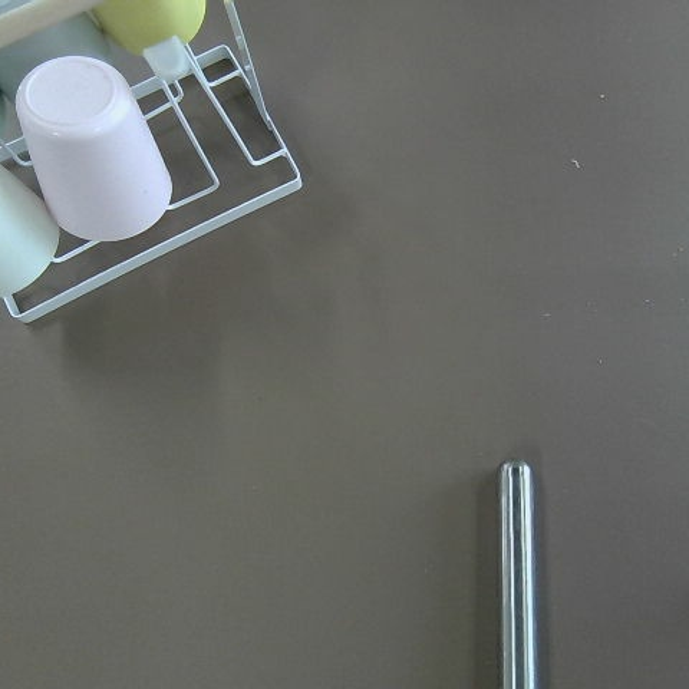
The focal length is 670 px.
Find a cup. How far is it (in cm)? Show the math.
Position in the image: (99, 165)
Endpoints: (53, 61), (128, 236)
Span in pixels = sqrt((128 - 53)^2 + (236 - 61)^2) = 190 px
Physical span ≈ 10.2 cm
Depth = focal length * physical span / span in pixels = 670 * 10.2 / 190 = 36.0 cm
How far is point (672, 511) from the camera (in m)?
0.451
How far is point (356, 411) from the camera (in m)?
0.465
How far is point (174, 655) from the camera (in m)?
0.429
